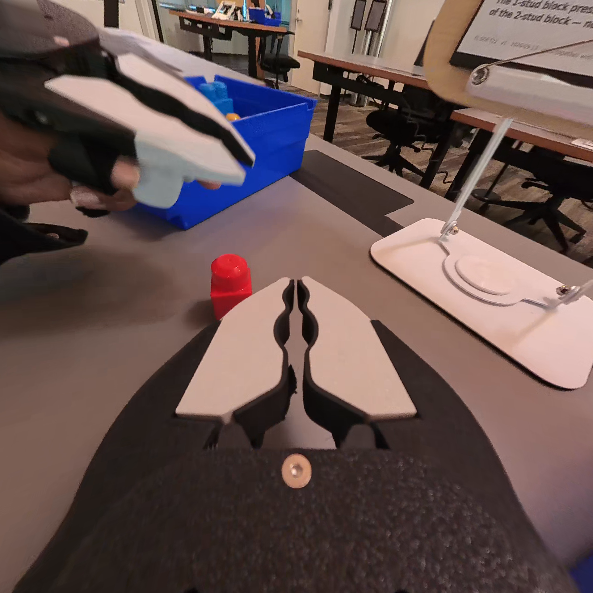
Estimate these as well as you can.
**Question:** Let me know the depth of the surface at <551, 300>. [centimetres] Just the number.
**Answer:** 26.6

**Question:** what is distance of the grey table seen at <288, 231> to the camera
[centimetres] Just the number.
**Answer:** 32.1

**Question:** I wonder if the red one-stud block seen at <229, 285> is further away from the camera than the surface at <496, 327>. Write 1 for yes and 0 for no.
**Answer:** 0

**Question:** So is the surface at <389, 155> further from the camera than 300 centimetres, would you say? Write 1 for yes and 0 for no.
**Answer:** 0

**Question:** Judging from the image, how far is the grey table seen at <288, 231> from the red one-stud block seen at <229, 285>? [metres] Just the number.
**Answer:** 0.160

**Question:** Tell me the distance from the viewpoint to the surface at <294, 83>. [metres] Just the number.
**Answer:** 4.773

